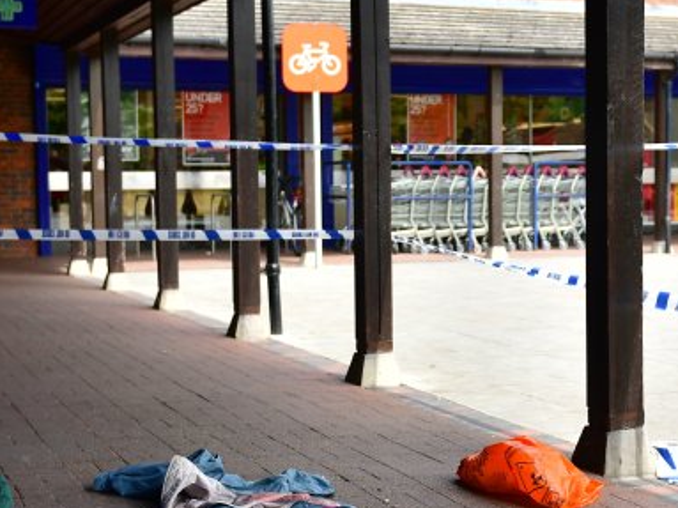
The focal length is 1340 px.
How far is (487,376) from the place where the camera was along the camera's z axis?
776 cm

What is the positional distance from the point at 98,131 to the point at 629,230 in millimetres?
12285

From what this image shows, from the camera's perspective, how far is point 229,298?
1339 centimetres

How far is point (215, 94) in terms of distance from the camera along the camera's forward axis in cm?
2117

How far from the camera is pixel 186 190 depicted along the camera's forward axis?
2102cm

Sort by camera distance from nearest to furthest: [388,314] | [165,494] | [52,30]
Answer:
[165,494] < [388,314] < [52,30]

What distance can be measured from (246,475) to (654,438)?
1.91 metres

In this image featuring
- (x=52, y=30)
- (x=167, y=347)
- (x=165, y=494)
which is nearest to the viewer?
(x=165, y=494)

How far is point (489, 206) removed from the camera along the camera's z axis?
725 inches

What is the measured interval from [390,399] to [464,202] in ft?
43.7

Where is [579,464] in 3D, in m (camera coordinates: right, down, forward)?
(0.90, 0.79, 4.98)

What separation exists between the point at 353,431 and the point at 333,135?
16532mm

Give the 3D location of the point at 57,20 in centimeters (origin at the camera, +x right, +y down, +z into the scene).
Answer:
(-308, -257, 1518)

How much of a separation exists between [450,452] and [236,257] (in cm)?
461

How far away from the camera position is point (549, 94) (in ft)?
71.6

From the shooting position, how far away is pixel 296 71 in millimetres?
16594

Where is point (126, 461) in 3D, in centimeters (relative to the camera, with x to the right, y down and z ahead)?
(-81, 79, 520)

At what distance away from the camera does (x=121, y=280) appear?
15.2 metres

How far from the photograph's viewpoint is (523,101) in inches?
911

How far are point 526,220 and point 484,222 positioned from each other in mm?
721

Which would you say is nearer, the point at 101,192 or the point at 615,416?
the point at 615,416

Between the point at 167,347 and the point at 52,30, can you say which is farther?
the point at 52,30
